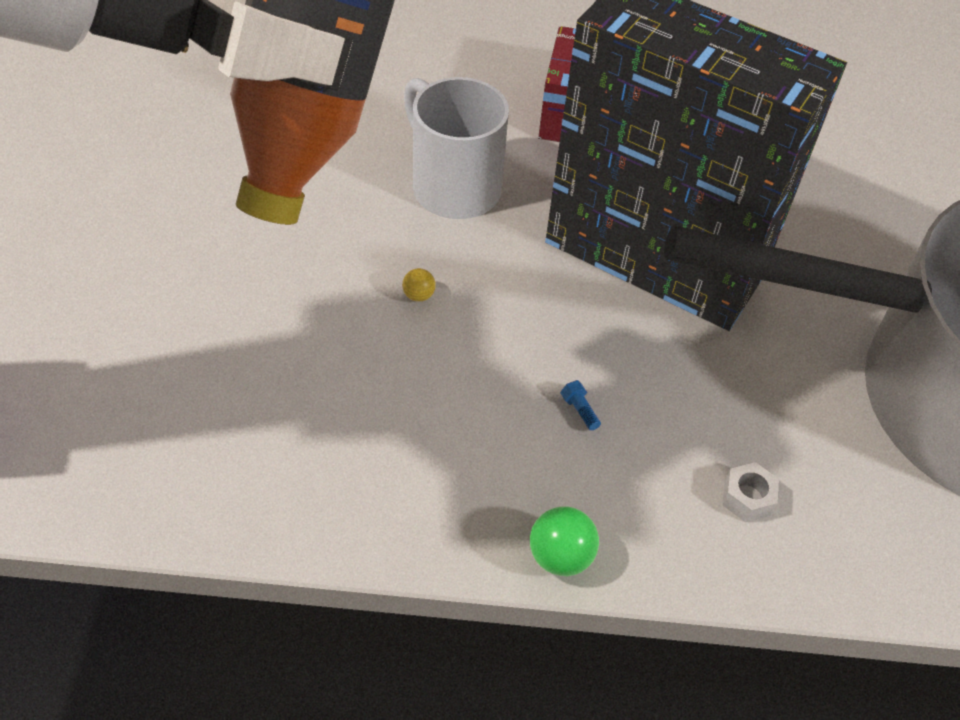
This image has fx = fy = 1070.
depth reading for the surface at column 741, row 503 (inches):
27.3
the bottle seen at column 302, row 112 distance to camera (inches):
18.3
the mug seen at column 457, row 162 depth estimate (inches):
31.8
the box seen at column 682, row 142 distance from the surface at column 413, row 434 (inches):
10.4
